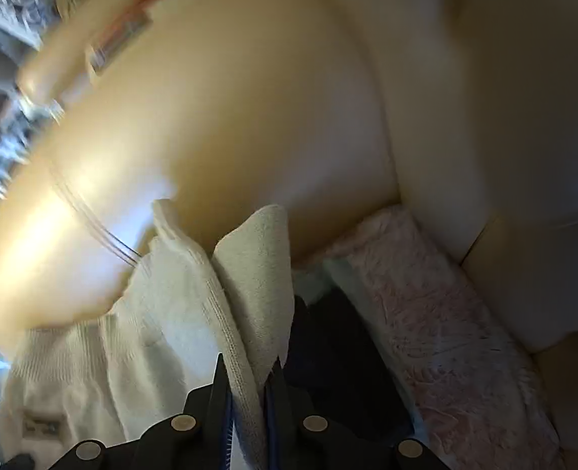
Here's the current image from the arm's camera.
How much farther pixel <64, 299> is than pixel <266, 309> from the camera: 108 millimetres.
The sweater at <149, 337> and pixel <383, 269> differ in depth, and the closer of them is the sweater at <149, 337>.
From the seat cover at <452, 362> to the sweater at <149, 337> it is 255 millimetres.
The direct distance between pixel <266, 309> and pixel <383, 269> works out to 206 millimetres.
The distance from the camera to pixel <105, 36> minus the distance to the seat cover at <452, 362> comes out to 309 millimetres.
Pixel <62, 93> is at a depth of 708 millimetres.
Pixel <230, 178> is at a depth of 212 millimetres.
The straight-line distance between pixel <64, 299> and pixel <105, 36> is 670 millimetres.
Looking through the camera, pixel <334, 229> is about 300 millimetres away.
